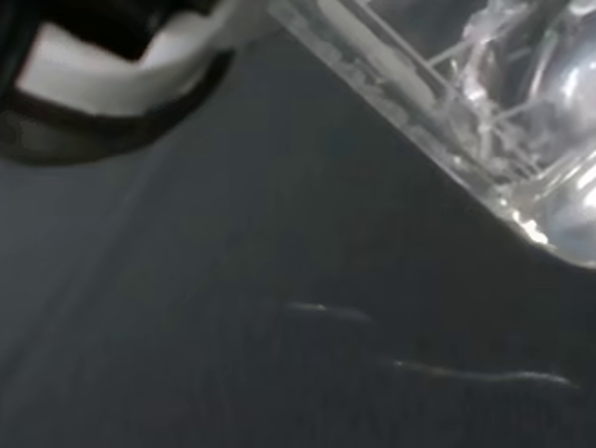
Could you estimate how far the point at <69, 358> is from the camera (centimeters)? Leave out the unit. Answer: 42.3
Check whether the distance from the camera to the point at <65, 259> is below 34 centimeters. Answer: Nope.
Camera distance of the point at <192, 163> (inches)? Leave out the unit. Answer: 19.2
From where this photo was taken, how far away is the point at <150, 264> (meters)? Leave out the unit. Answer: 0.439
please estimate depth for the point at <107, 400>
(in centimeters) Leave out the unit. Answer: 38.2
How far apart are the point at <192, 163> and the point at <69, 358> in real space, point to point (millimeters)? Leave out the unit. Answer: 109
